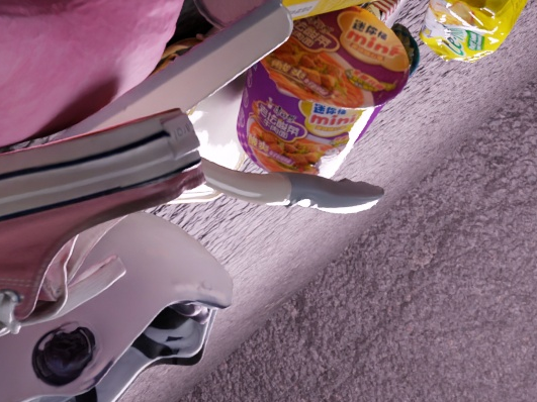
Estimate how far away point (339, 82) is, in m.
0.595
